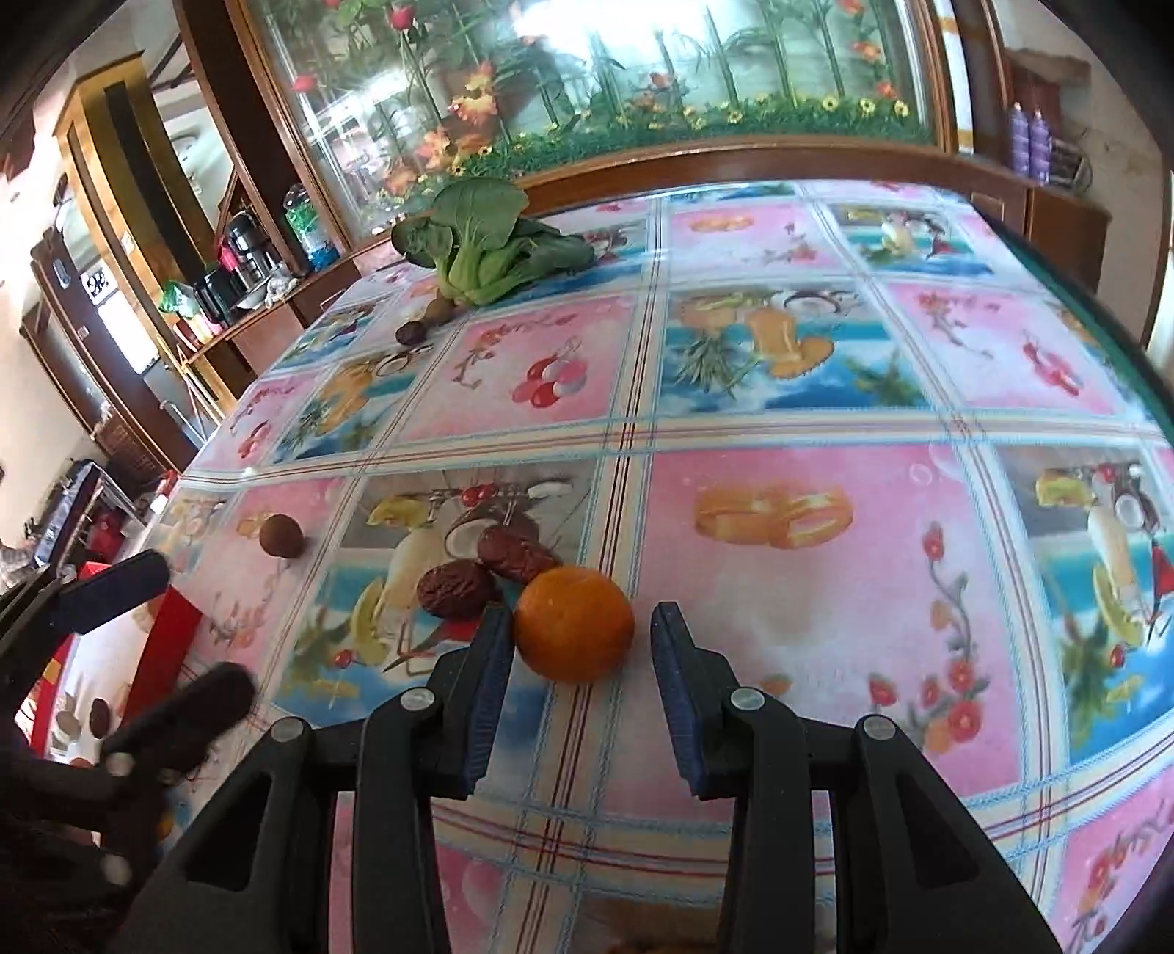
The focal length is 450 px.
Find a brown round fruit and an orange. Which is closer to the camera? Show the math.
Brown round fruit: pixel (279, 538), depth: about 19.2 cm
Orange: pixel (572, 617), depth: about 11.1 cm
Depths: 11.1 < 19.2
Closer: orange
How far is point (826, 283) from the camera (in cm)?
22.8
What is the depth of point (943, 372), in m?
0.157
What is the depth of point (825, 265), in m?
0.243
